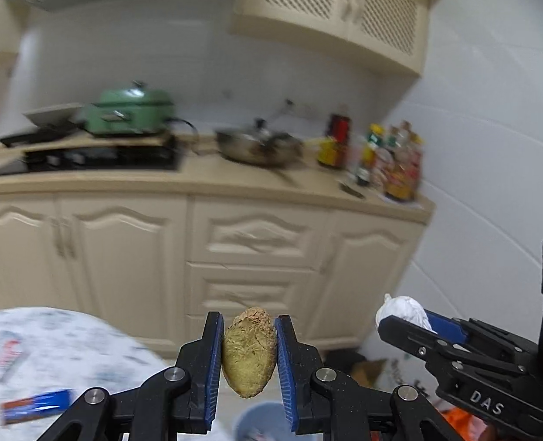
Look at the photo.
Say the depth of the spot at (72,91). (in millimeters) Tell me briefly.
I'd say 980 millimeters.
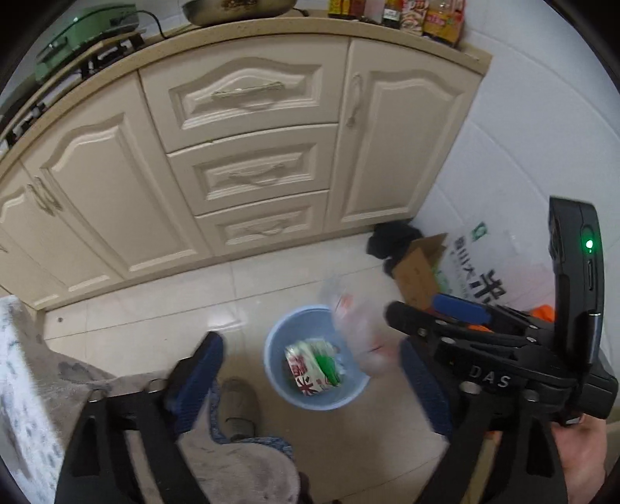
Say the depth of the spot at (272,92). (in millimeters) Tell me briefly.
I'd say 381 millimeters.
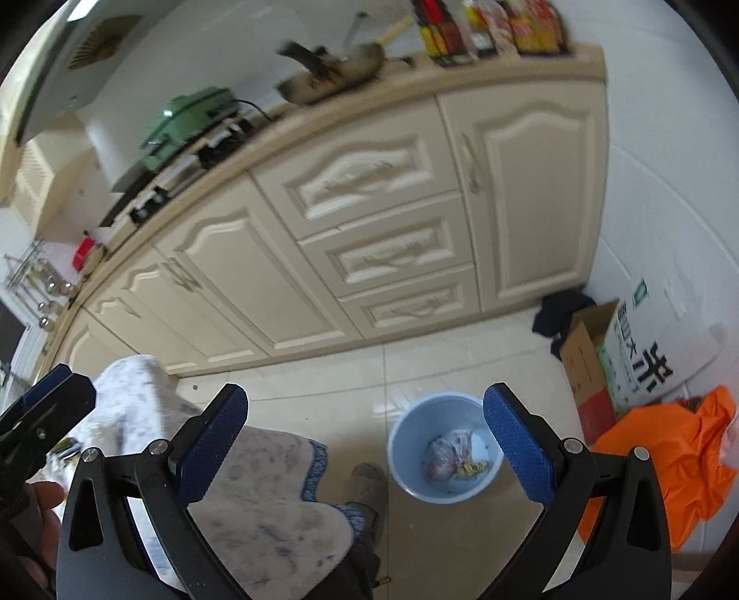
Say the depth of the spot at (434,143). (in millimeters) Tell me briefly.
I'd say 496 millimeters.
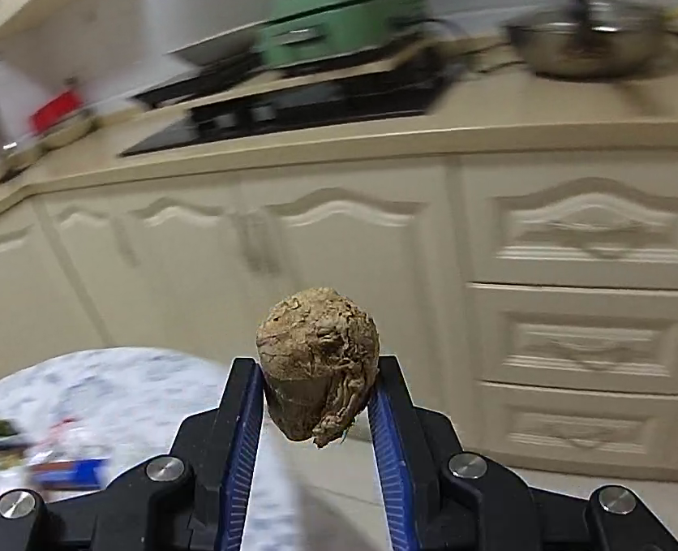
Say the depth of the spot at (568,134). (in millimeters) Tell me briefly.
I'd say 596 millimeters.
